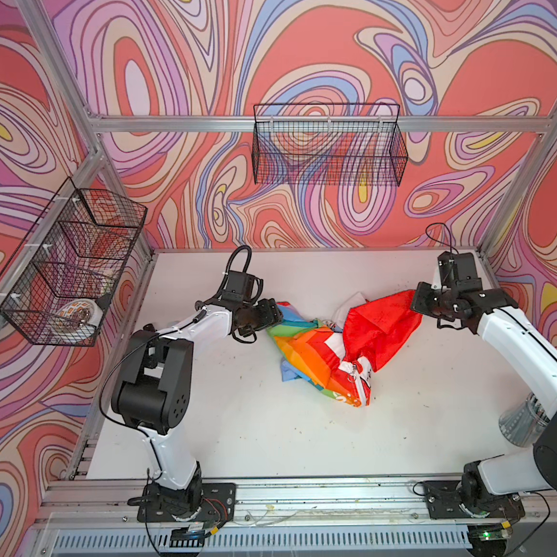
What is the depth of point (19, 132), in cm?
70.2
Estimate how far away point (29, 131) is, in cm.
72.6
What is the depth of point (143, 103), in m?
0.883
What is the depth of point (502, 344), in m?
0.545
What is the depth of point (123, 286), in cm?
111.5
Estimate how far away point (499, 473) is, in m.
0.610
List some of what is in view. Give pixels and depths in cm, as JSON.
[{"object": "round tin in basket", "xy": [80, 317], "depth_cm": 71.7}]
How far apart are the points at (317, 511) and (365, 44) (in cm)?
103.8
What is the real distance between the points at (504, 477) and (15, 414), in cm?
91.3
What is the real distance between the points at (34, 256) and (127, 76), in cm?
47.6
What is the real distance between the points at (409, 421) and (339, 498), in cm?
24.3
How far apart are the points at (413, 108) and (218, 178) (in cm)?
57.4
